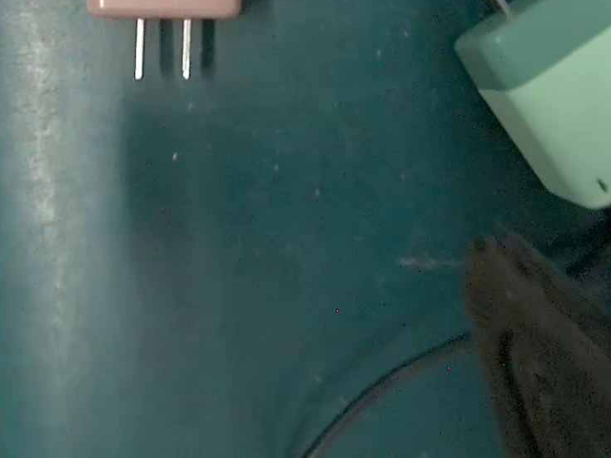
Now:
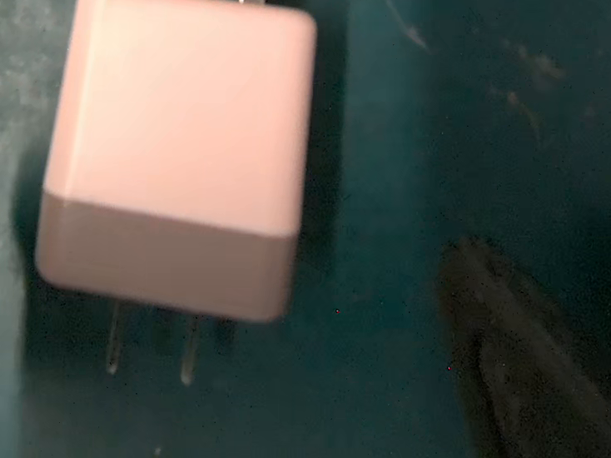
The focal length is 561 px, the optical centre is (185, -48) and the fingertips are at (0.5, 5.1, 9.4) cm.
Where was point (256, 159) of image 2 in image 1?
out of view
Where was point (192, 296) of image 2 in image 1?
[183, 0]
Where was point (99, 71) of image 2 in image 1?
out of view
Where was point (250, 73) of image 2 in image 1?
out of view
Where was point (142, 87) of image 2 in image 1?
out of view
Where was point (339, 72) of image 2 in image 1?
out of view
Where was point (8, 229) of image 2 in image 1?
[58, 31]
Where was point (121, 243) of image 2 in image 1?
out of view
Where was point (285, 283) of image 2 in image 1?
out of view
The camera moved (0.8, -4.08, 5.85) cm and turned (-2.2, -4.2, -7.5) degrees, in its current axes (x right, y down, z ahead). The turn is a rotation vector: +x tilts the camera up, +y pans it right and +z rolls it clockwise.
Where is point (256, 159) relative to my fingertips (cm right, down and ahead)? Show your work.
In image 1: out of view, so can't triangulate
Estimated depth: about 8.7 cm
Right of the camera: about 1.1 cm
Down from the camera: about 3.0 cm
Offset = (right, down, depth) - fingertips = (1.1, 3.0, 8.7) - (0.5, 5.1, 9.4) = (0.6, -2.1, -0.7) cm
If I closed now, would that point be between the fingertips? no
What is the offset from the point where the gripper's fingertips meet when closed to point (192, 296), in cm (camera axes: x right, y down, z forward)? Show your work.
In image 1: (183, 0)
Lens distortion: small
Corrected for the turn = (183, 0) rotated by (2.2, 4.2, 7.5) degrees = (219, -19)
Disparity in y = -19 - 296 = -315 px
Pixels from centre = -19 - (-48) = 29 px
Depth = (focal length * move down - pixels from centre * move ahead) / disparity = (561 * (-4.08) - 29 * 5.85) / (-315) = (-2288.88 - 169.65) / (-315) = -2458.53 / (-315) = 7.8 cm
Right of the camera: about 0.1 cm
Down from the camera: about 4.5 cm
Offset = (right, down, depth) - fingertips = (0.1, 4.5, 7.8) - (0.5, 5.1, 9.4) = (-0.4, -0.6, -1.6) cm
If I closed now, would that point be between the fingertips? maybe
